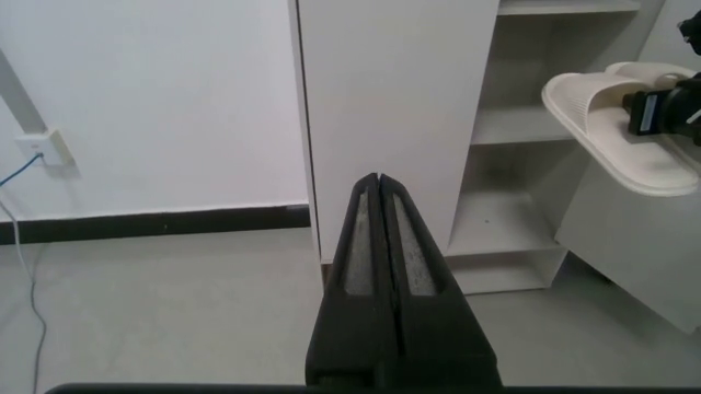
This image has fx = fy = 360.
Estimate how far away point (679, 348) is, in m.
0.611
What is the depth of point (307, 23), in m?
0.362
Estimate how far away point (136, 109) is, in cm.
63.1
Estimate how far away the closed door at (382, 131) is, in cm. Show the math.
Real span ≈ 20.4 cm
Endpoints: (309, 131), (471, 131)
Span in the image = 471 - 309 = 162 px
Distance from the camera = focal length × real span / span in the image = 360 × 20.4 / 162 = 45.3 cm
